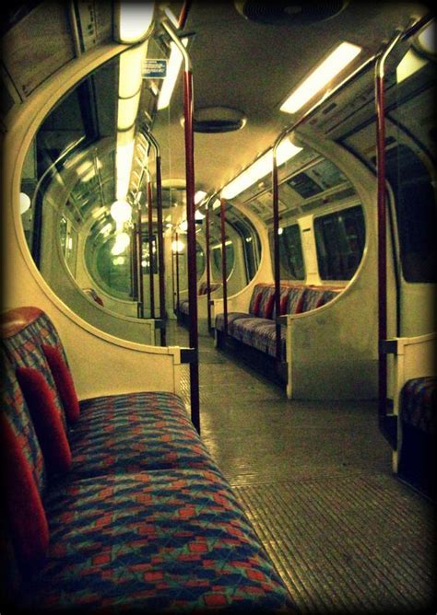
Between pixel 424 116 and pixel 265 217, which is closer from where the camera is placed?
pixel 424 116

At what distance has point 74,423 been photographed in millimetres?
2893

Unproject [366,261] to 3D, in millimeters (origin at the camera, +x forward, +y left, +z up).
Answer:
(5816, -1514, 467)

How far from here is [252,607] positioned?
1300 millimetres

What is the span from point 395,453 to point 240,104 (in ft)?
13.1

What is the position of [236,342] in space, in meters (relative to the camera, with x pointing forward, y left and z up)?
(9.36, -0.30, -0.57)

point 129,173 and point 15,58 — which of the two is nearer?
point 15,58

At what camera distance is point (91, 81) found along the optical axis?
14.9 ft

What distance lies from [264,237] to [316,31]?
269 inches

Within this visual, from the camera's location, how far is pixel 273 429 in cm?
476

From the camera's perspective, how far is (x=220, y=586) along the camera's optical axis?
1343 millimetres

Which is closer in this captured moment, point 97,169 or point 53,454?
point 53,454

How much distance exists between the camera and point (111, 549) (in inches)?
60.2

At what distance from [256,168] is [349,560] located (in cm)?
651

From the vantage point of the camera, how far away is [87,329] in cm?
351

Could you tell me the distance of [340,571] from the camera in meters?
2.42

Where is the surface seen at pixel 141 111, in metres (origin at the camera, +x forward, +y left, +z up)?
(5.82, 0.79, 2.01)

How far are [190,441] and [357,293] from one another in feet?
12.2

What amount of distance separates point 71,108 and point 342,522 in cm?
429

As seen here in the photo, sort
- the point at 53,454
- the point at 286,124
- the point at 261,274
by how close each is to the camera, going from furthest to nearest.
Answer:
1. the point at 261,274
2. the point at 286,124
3. the point at 53,454

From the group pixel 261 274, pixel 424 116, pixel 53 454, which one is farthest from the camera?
pixel 261 274

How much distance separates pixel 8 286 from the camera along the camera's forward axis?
128 inches

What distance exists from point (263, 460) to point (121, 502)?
224 centimetres
